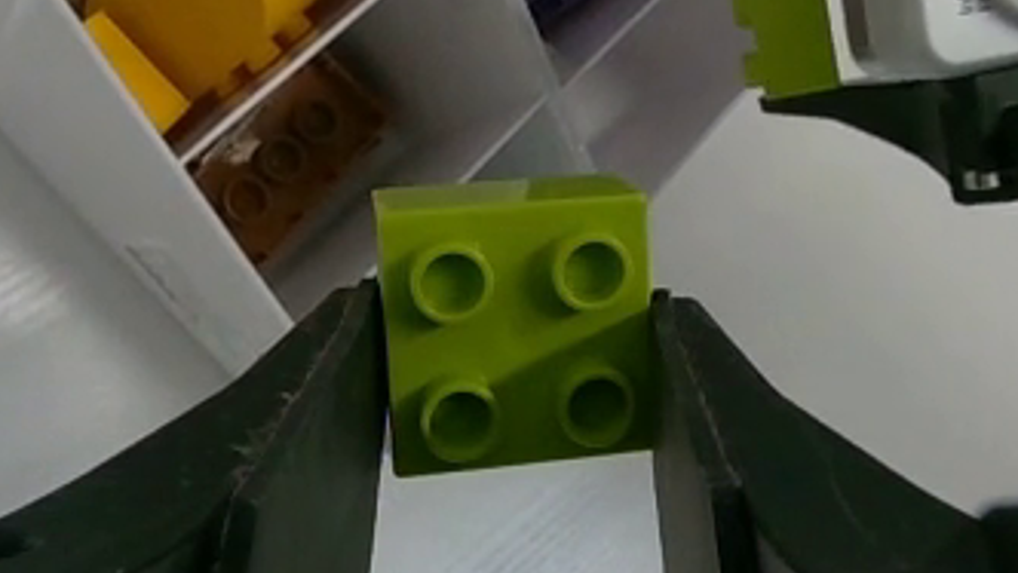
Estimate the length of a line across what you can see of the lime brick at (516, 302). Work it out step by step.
Real span ≈ 3.3 cm
Edge pixels: (508, 183), (528, 461)
Span in the image = √((528 - 508)² + (461 - 183)²) = 279 px
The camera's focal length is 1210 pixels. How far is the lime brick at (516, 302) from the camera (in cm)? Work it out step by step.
Depth = focal length × real span / span in the image = 1210 × 3.3 / 279 = 14.3 cm
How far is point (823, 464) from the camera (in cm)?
8.9
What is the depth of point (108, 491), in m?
0.09
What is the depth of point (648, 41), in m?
0.43
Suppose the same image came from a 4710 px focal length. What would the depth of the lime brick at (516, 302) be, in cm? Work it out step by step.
Depth = focal length × real span / span in the image = 4710 × 3.3 / 279 = 55.7 cm
